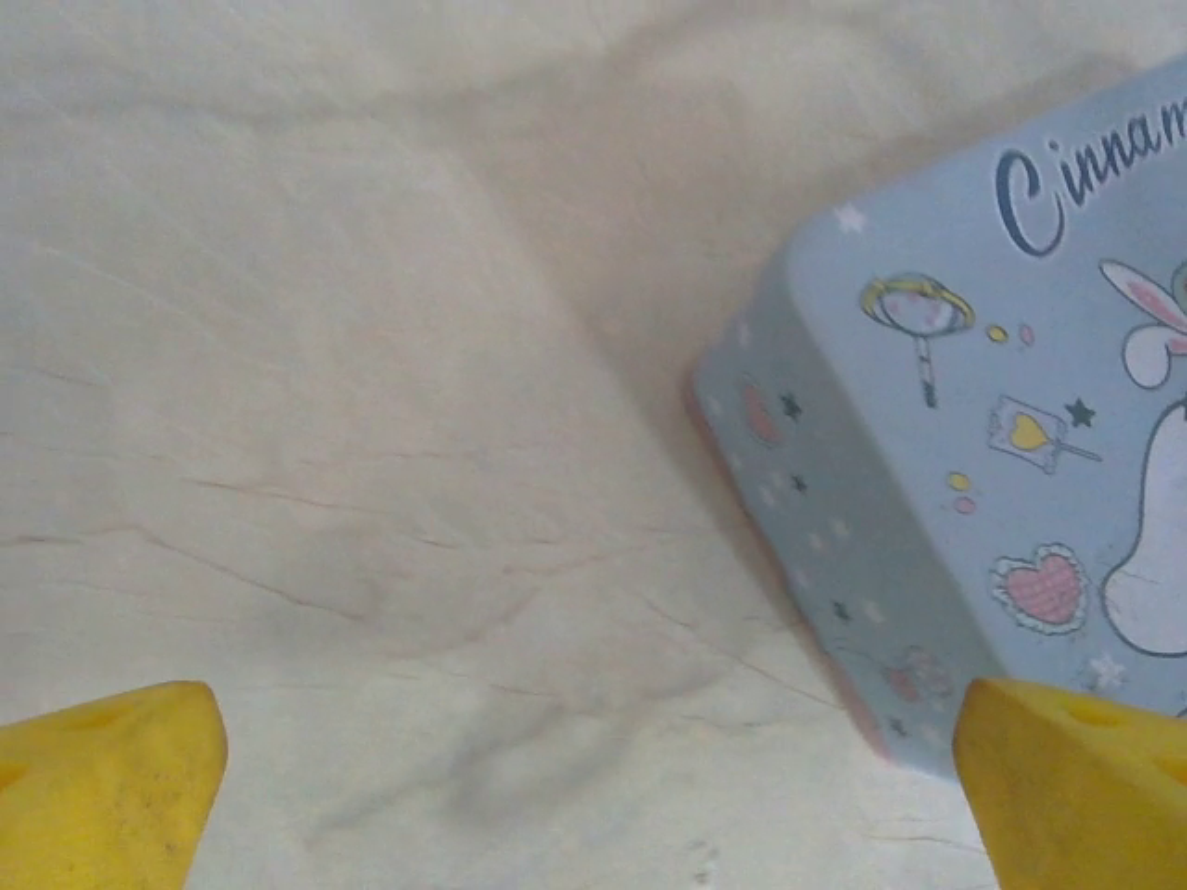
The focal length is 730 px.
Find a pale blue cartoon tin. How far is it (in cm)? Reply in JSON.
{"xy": [941, 399], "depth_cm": 13.2}
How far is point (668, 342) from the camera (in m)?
0.209
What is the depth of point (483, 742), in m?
0.177
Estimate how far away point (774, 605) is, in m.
0.195
